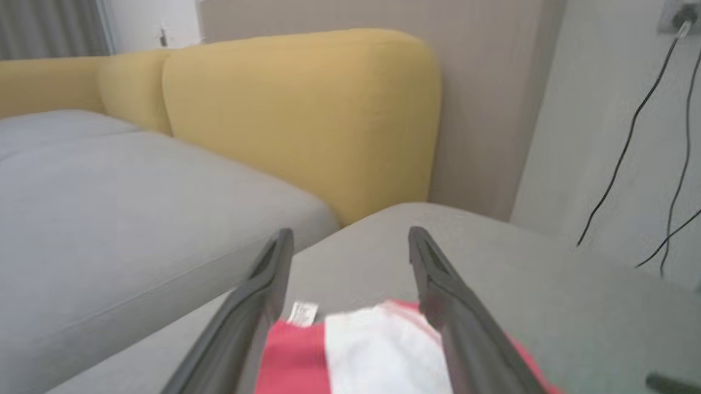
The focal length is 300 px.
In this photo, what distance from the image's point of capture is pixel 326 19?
3.134 ft

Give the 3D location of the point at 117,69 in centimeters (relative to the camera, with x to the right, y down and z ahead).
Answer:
(-124.6, -68.4, 156.8)

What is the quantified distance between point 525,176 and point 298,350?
36.22 inches

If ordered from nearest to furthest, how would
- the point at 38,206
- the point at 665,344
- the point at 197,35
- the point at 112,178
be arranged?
the point at 665,344
the point at 38,206
the point at 112,178
the point at 197,35

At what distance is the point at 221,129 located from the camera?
1006 millimetres

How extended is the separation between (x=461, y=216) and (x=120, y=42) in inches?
124.63

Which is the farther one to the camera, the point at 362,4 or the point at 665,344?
the point at 362,4

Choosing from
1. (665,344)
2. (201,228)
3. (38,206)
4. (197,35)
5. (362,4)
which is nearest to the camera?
(665,344)

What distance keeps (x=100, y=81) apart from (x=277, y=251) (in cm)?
256.1

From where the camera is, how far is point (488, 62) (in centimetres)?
67.8

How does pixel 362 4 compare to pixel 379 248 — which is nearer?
pixel 379 248

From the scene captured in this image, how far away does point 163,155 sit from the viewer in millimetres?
864

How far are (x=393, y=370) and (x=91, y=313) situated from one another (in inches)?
15.47

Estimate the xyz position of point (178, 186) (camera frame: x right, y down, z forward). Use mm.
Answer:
(-373, -23, 639)

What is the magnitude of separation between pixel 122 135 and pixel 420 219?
118.2 cm

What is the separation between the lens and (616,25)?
0.68m

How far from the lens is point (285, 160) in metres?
0.81

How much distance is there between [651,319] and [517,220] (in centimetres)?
68.6

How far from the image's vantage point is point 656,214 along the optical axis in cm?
71.4

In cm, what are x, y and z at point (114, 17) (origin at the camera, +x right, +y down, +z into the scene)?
(-194.0, -147.8, 239.6)

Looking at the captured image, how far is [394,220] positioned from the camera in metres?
0.51

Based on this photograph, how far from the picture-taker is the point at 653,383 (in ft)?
0.75

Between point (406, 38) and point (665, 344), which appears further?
point (406, 38)
